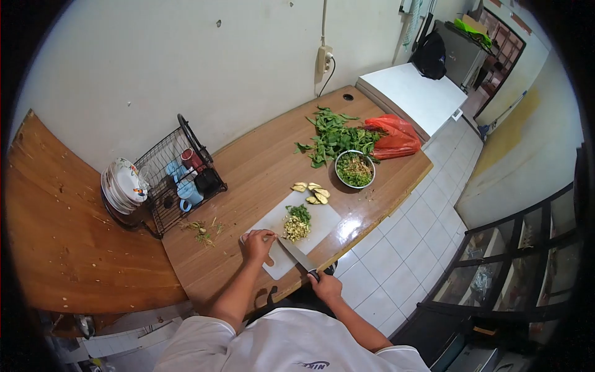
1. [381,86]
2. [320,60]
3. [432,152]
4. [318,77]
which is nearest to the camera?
[320,60]

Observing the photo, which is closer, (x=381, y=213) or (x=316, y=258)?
(x=316, y=258)

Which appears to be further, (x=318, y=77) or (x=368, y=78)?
(x=368, y=78)

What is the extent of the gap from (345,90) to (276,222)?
0.899 m

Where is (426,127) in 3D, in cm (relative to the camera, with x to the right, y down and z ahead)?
(73.9, -35.9, 85.7)

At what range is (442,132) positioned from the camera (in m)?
1.899

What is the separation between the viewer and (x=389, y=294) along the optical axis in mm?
1231

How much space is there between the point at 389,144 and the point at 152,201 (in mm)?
1198

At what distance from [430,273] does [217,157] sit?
1873 millimetres

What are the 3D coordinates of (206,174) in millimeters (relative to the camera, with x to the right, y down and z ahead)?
(-361, -65, 695)

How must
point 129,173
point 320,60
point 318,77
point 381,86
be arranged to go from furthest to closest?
point 381,86 → point 318,77 → point 320,60 → point 129,173

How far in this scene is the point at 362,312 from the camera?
120.1 cm

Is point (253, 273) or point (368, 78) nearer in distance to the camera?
point (253, 273)

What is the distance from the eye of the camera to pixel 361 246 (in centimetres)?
141.1

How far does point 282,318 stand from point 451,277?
1.661 m

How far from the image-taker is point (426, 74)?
1.057m

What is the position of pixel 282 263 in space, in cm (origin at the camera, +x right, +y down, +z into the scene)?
(-5.7, 28.2, 70.2)

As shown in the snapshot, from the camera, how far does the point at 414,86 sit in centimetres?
101.5

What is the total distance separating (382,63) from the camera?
1.029m

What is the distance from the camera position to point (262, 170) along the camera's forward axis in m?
0.833

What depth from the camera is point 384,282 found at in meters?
1.281

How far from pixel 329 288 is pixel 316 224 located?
270 mm

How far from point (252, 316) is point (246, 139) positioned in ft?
2.602
